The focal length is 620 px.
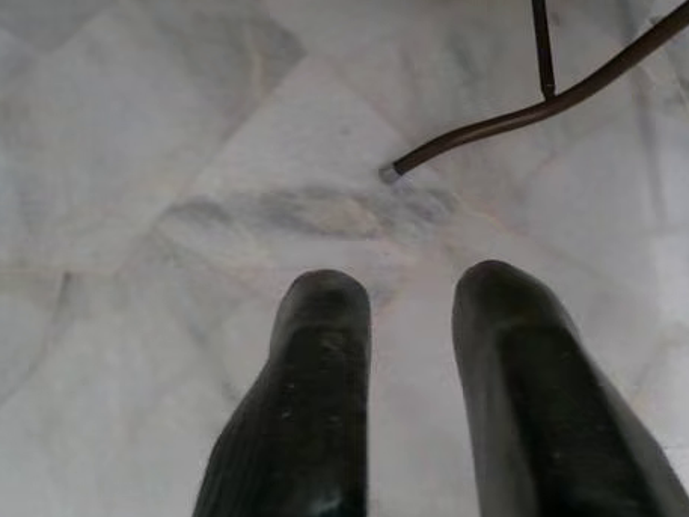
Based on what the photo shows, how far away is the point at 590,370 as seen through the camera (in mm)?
70

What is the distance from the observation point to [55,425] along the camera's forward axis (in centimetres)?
72.2

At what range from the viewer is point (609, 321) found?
2.395 feet

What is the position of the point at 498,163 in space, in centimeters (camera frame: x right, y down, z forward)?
(20.8, -12.8, 82.5)

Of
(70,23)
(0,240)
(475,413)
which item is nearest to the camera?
(475,413)

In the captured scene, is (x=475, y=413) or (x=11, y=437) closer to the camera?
(x=475, y=413)

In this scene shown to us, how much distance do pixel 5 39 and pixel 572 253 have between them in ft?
2.88

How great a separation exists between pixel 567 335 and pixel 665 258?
0.78 m

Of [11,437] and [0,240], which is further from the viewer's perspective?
[0,240]

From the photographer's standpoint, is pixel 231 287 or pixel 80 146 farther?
pixel 80 146

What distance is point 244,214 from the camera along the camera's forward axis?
0.81 meters

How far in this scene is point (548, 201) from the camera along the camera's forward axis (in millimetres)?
799

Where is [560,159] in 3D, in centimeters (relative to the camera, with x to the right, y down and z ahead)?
(29.3, -13.5, 82.4)

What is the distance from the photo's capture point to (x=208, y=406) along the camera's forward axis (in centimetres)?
71.9

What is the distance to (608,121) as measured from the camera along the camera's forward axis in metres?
0.84

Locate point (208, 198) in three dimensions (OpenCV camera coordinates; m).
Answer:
(-0.180, -0.080, 0.828)

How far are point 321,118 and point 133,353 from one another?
0.40 m

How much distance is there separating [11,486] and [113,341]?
0.19 meters

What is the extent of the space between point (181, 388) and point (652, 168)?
2.207 ft

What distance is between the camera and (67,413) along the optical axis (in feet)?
2.38

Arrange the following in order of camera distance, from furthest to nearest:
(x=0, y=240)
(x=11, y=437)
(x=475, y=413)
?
(x=0, y=240) > (x=11, y=437) > (x=475, y=413)

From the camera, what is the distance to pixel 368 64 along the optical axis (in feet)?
2.96

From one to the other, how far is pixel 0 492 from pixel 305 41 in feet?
2.31
